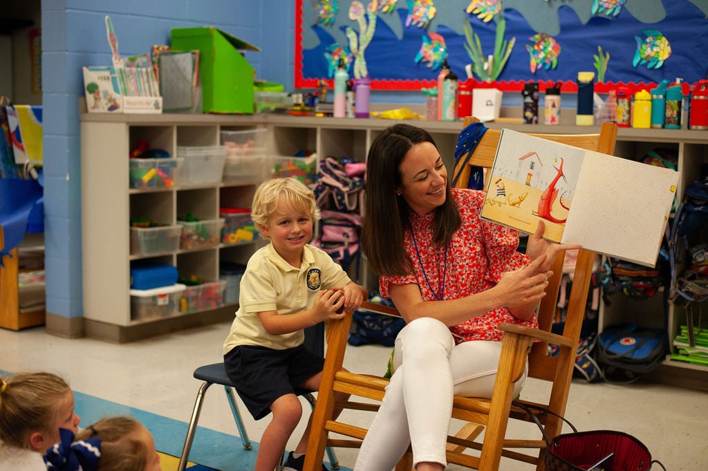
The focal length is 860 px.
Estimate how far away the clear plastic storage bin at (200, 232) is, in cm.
455.5
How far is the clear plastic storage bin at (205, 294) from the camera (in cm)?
458.2
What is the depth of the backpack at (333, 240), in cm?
452.7
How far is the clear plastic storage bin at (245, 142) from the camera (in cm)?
475.8
